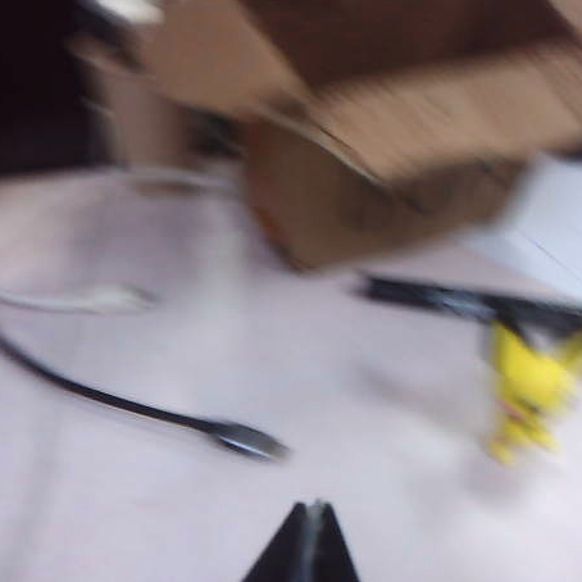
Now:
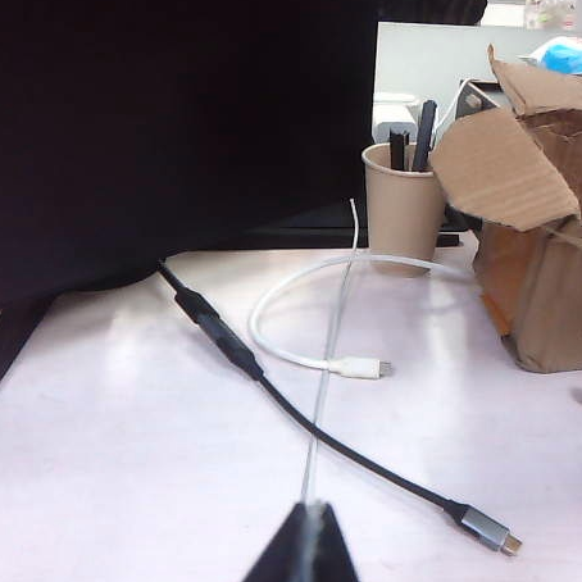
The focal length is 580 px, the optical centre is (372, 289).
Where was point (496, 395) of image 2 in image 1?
[269, 306]
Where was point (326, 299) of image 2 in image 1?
[77, 232]
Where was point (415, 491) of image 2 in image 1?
[174, 420]
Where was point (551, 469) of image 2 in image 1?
[322, 369]
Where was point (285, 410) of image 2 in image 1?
[23, 365]
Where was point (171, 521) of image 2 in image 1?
out of view
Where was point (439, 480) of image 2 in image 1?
[205, 403]
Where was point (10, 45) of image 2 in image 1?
out of view
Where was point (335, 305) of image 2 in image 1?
[87, 237]
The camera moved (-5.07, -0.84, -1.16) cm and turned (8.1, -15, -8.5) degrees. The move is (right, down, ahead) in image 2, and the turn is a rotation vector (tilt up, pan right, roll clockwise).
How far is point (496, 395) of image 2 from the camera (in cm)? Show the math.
Match in image 1: (269, 306)
Lens distortion: small
Without the rotation = (269, 306) rotated by (-8.1, 15, 8.5) degrees = (414, 384)
Disparity in x = 414 − 496 = -82 px
Pixels from centre = 414 − 372 = 42 px
Depth = (focal length × move right − pixels from centre × move ahead) / disparity = (580 × (-5.07) − 42 × (-1.16)) / (-82) = (-2940.6 − (-48.72)) / (-82) = -2891.88 / (-82) = 35.3 cm
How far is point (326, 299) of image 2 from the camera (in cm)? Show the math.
Match in image 1: (77, 232)
Lens distortion: small
Without the rotation = (77, 232) rotated by (-8.1, 15, 8.5) degrees = (255, 287)
Disparity in x = 255 − 326 = -71 px
Pixels from centre = 255 − 372 = -117 px
Depth = (focal length × move right − pixels from centre × move ahead) / disparity = (580 × (-5.07) − (-117) × (-1.16)) / (-71) = (-2940.6 − 135.72) / (-71) = -3076.32 / (-71) = 43.3 cm
